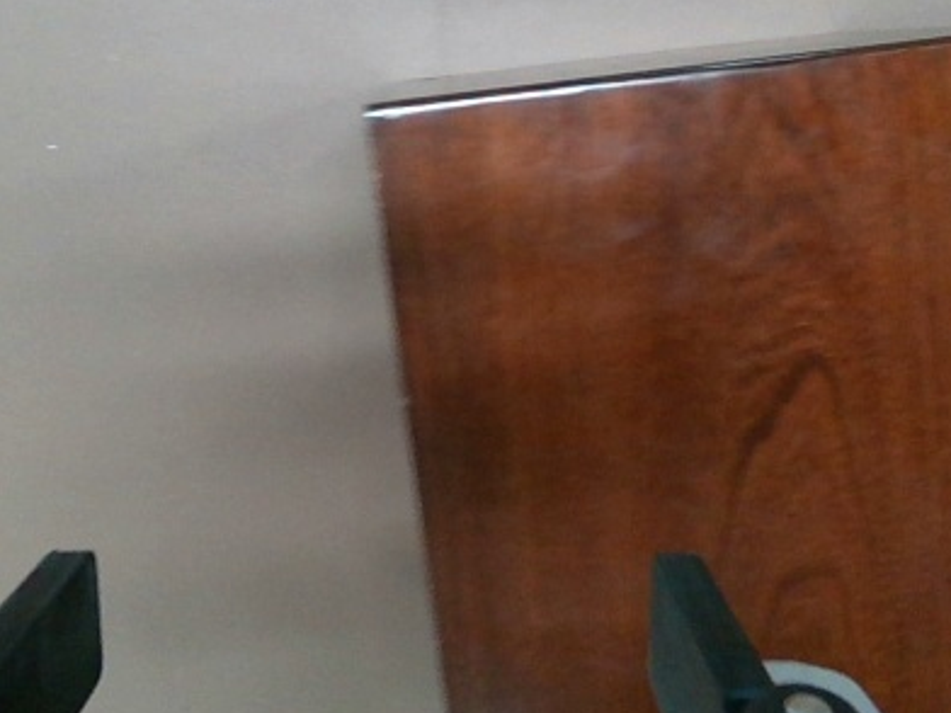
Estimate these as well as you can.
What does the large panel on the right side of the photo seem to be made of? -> Wood, or a wood-look finish
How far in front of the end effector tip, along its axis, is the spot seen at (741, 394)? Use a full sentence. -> The along-axis distance from the fingertips to the spot seen at (741, 394) works out to 7.7 inches.
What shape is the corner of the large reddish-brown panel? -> Roughly a right angle
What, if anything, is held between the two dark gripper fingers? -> Nothing is held between the gripper fingers.
